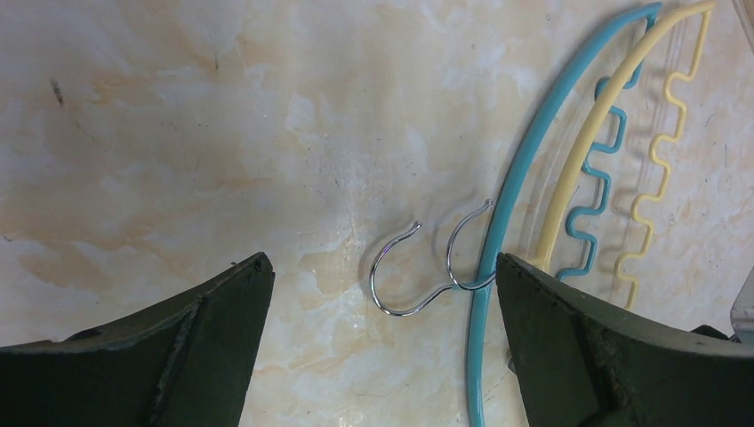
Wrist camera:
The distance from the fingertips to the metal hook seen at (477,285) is 5 inches.
